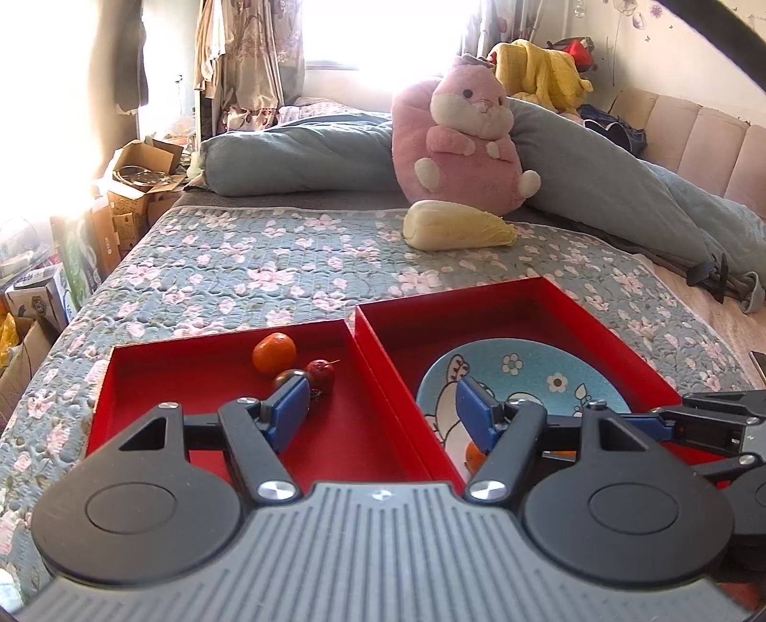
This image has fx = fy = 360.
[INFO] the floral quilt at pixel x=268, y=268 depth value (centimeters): 48
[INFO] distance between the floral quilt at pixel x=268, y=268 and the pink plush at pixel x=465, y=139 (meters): 0.46
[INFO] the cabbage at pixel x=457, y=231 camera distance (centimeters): 56
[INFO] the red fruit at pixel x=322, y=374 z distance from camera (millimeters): 293
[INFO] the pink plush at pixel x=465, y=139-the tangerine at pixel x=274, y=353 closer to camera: tangerine
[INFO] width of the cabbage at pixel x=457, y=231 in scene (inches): 3
